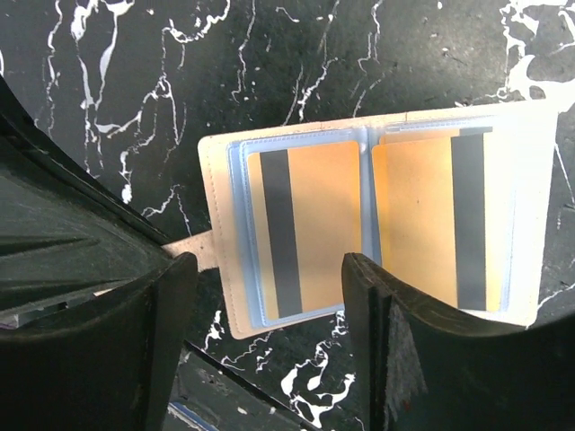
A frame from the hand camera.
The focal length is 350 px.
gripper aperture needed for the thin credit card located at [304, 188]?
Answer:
In reality, the thin credit card located at [304, 188] is 0.048 m wide.
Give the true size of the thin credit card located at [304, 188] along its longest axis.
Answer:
The object referred to as the thin credit card located at [304, 188] is roughly 0.079 m long.
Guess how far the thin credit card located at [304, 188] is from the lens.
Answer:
Relative to the camera, the thin credit card located at [304, 188] sits at a depth of 0.156 m.
